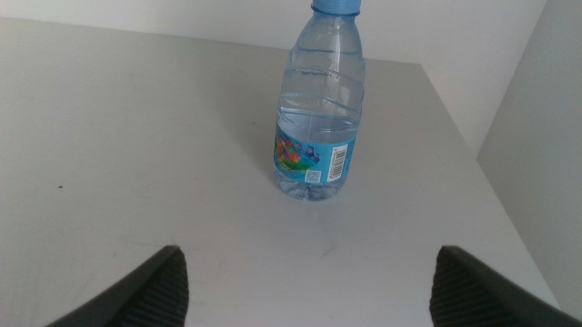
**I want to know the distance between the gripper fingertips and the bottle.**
19 centimetres.

